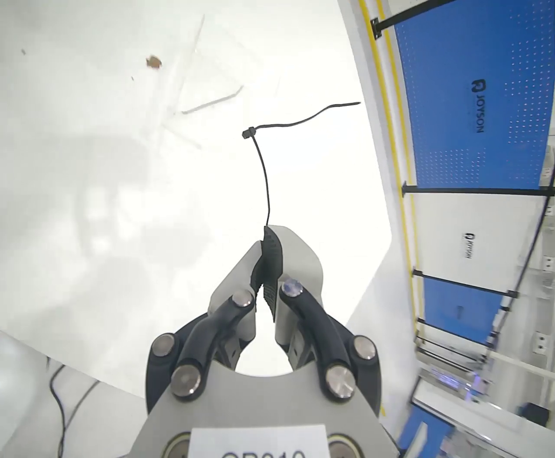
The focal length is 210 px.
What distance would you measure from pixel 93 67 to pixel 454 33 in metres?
2.047

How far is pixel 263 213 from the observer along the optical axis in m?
0.299

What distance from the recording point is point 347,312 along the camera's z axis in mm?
500

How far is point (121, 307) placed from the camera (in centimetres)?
19.7

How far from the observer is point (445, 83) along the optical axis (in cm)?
148.6

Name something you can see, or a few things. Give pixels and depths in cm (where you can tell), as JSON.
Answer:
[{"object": "black zip tie", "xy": [266, 182]}, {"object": "white table", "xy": [87, 195], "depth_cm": 17.2}]

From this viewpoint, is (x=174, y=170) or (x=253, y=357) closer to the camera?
(x=174, y=170)

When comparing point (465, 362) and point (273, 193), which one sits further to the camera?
point (465, 362)

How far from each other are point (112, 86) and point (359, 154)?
419 millimetres

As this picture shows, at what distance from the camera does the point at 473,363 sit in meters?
3.345

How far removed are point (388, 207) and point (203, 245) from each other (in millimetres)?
2381

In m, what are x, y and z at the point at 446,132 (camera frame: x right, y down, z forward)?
(1.491, -0.764, 1.726)

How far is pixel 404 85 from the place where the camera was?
5.545 ft

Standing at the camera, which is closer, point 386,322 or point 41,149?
point 41,149

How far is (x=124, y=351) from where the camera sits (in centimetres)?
20.1

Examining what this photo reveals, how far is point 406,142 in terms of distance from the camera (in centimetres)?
200.8

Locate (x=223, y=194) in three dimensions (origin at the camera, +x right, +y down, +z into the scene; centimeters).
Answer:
(-5.7, -3.3, 25.5)

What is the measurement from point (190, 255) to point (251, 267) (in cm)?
15.6
